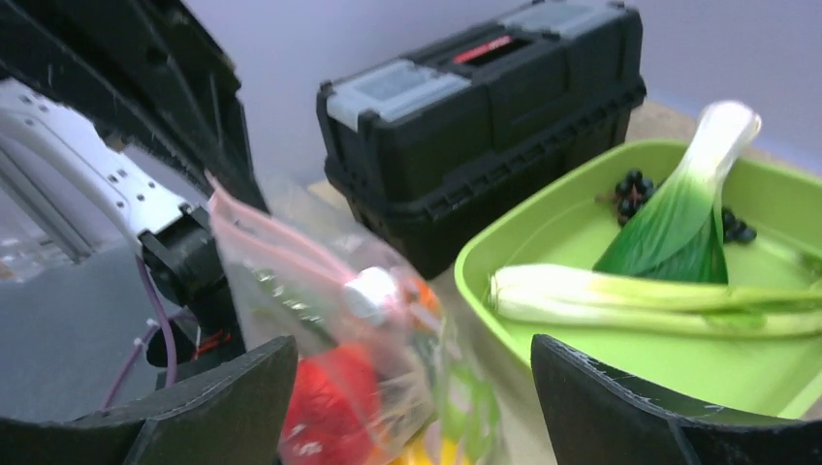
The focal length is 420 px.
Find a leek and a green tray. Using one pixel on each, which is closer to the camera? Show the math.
Leek: pixel (549, 294), depth ≈ 41.8 cm
Green tray: pixel (757, 377), depth ≈ 35.6 cm
Depths: 35.6 < 41.8
Answer: green tray
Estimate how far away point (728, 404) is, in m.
0.34
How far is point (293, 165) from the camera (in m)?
0.74
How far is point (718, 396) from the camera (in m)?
0.35
